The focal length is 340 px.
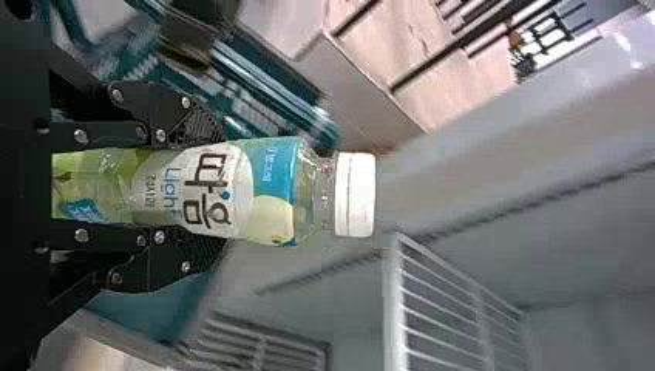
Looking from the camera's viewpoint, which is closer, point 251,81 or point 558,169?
point 251,81

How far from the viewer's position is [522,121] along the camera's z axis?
0.736 feet

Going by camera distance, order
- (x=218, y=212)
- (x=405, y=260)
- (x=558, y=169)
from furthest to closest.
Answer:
(x=405, y=260), (x=558, y=169), (x=218, y=212)

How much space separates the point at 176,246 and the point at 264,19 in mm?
897

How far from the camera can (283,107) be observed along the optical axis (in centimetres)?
20.4

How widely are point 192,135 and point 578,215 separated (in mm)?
313

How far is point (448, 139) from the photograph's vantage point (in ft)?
0.883

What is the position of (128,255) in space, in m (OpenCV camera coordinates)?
(-0.076, 0.027, 0.124)

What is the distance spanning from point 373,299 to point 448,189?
30.4cm

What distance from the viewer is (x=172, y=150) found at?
0.151 metres

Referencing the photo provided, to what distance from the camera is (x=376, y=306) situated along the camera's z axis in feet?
1.821

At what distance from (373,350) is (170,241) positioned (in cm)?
64.9

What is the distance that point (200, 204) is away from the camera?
139mm

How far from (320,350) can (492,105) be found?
667 millimetres

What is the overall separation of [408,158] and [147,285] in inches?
8.70

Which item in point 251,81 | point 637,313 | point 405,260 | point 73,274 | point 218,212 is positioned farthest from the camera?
point 637,313

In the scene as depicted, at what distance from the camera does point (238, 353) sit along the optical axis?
63.4 centimetres

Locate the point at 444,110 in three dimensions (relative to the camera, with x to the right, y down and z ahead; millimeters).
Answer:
(379, -250, 1141)

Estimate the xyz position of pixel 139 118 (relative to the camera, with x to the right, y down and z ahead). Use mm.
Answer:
(-73, -25, 127)

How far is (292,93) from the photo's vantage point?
0.690 feet

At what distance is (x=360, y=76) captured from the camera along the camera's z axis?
90.0 centimetres

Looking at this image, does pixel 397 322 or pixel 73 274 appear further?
pixel 397 322
